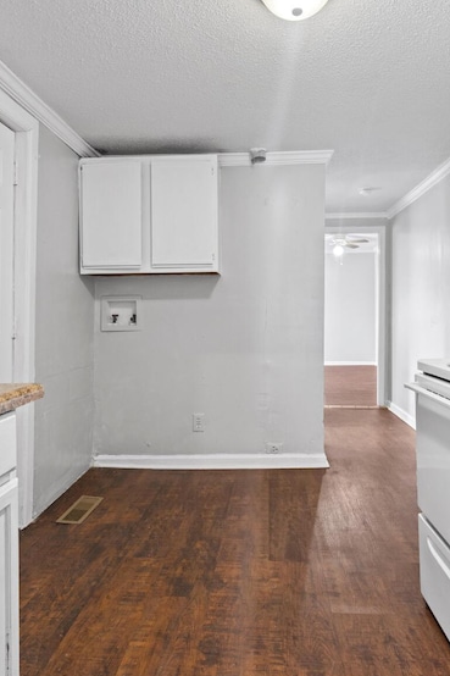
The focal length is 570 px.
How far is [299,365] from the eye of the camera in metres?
4.34

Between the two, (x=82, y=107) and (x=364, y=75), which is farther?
(x=82, y=107)

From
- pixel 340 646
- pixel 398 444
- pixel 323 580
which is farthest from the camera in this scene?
pixel 398 444

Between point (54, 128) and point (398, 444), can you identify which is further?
point (398, 444)

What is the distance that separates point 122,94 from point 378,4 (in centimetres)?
152

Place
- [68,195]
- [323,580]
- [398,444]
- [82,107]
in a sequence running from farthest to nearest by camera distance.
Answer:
[398,444] → [68,195] → [82,107] → [323,580]

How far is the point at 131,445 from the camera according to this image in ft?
14.6

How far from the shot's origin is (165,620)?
87.9 inches

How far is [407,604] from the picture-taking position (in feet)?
7.63

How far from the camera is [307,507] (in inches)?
138

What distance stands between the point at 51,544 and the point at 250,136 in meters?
2.76

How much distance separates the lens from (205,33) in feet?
7.77

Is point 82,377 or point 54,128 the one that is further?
point 82,377

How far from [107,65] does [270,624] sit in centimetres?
255

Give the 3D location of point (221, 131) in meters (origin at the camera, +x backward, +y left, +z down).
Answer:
(-3.70, 0.02, -1.38)

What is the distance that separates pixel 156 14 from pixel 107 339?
2.65 metres

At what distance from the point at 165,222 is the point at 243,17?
191cm

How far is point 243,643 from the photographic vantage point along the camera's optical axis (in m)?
2.08

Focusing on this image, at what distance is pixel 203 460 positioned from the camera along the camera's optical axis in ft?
14.3

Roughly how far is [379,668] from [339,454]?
2.90 metres

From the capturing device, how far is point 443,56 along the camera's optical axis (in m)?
2.55

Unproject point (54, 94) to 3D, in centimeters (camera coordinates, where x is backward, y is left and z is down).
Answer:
(-307, 93, -134)

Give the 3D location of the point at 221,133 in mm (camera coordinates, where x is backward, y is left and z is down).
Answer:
(-3747, 22, -1381)
